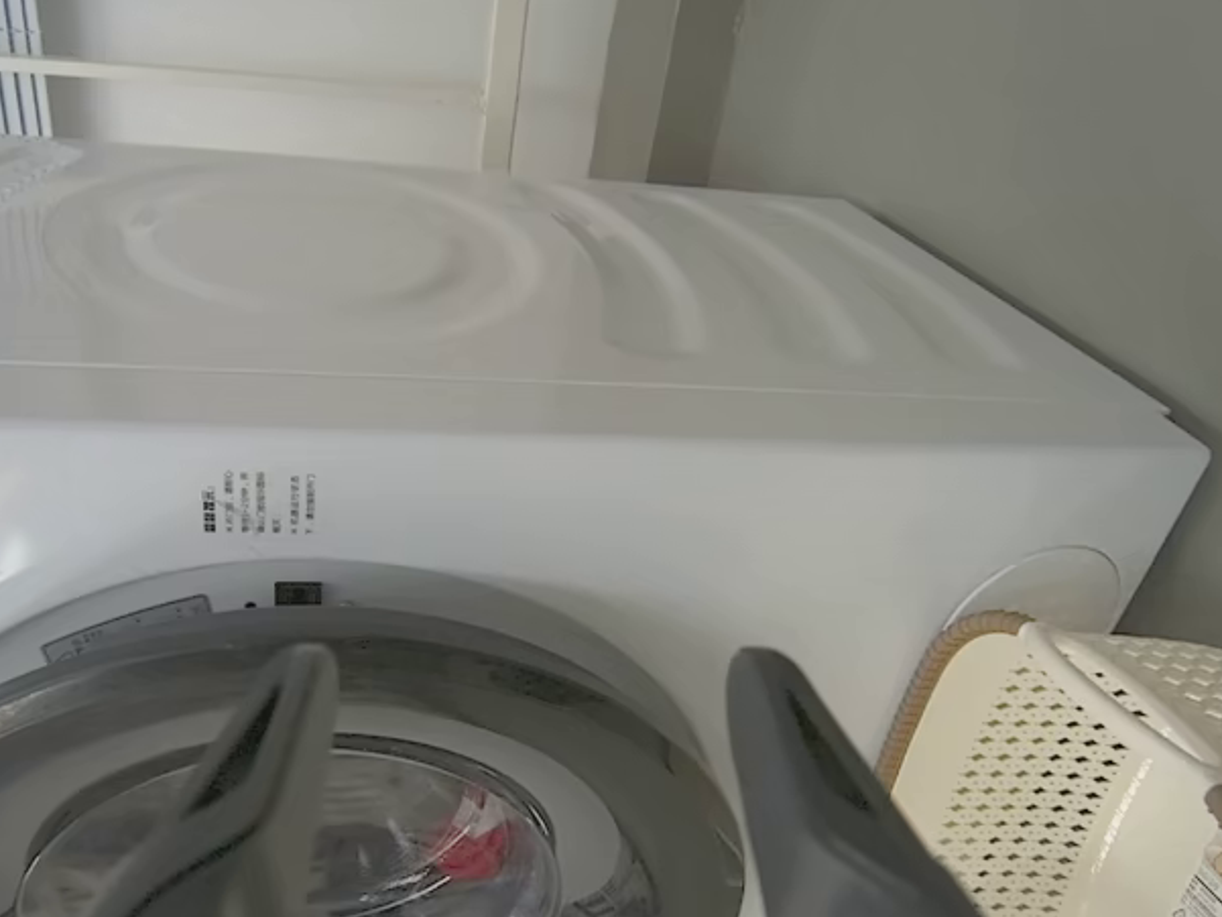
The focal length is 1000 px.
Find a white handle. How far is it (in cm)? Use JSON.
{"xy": [1147, 732], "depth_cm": 37.0}
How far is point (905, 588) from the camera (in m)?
0.500
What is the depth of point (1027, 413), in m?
0.488
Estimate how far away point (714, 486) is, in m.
0.446
